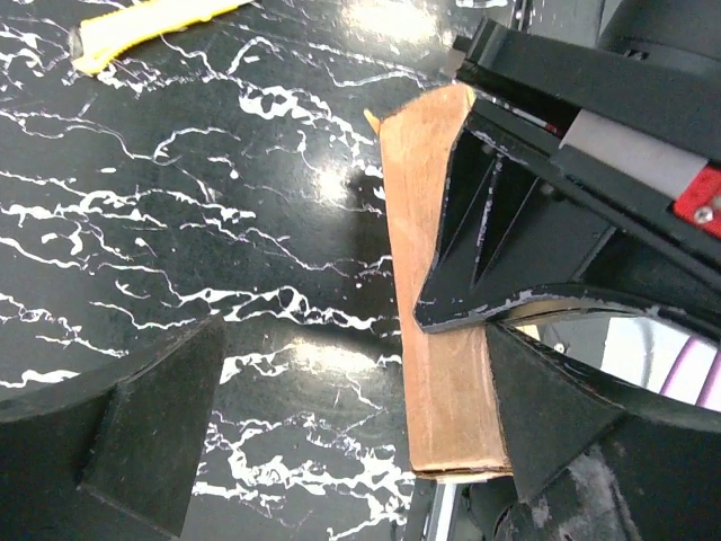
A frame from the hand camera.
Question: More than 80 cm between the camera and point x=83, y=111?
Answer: Nope

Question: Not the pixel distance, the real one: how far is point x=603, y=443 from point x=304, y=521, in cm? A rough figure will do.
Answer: ~36 cm

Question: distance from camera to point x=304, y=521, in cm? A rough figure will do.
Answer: ~37 cm

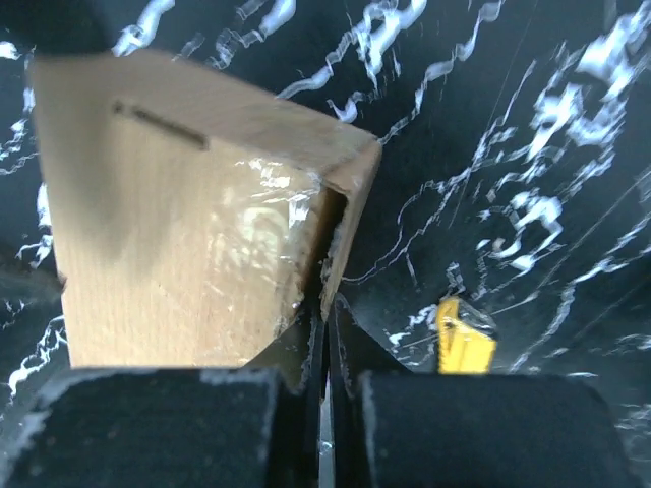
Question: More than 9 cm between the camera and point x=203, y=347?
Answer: Yep

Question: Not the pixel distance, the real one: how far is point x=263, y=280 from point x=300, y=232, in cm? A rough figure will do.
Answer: ~2 cm

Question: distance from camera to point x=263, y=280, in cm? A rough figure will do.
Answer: ~11 cm

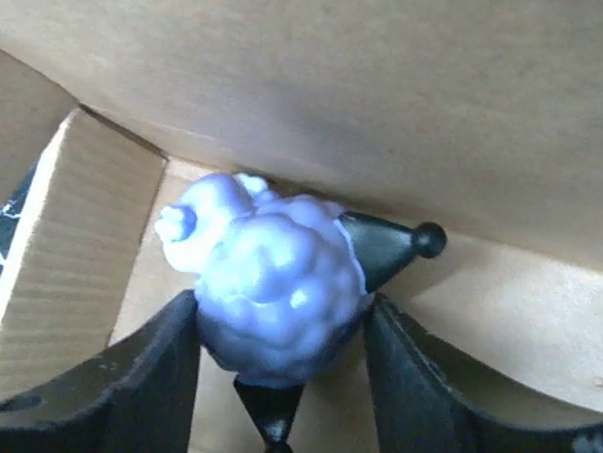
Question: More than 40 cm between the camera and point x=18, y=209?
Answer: Nope

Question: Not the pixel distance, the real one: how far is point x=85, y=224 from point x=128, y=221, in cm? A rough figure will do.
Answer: ~2 cm

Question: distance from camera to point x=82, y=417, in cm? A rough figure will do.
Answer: ~6 cm

